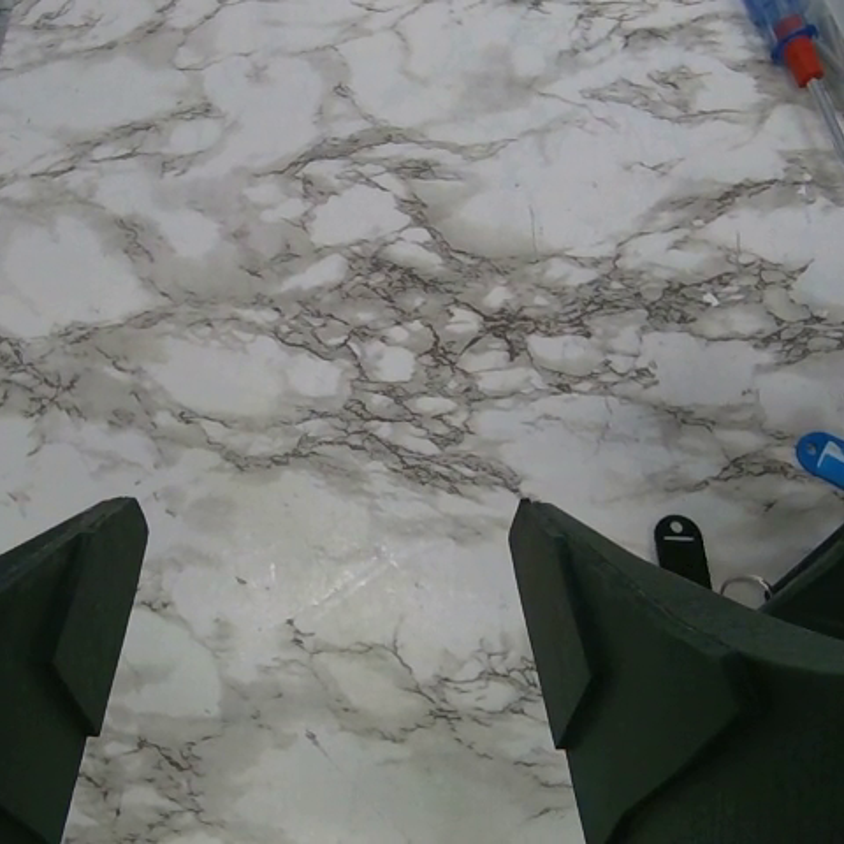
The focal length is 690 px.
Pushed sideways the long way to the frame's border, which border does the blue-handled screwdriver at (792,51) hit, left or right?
Left.
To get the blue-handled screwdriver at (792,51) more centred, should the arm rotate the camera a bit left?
No.
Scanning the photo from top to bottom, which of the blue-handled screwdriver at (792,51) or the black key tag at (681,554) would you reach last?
The black key tag.
